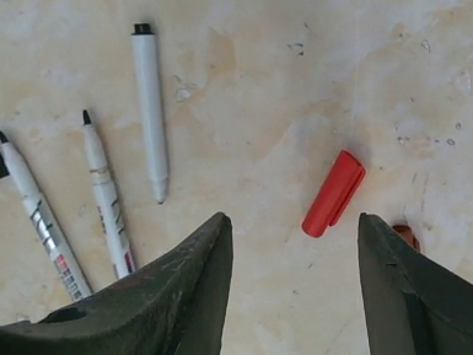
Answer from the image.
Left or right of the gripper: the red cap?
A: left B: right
B: right
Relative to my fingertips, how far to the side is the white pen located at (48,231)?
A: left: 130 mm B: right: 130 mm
A: left: 130 mm
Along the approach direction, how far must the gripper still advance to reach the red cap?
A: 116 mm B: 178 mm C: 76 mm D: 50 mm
D: 50 mm
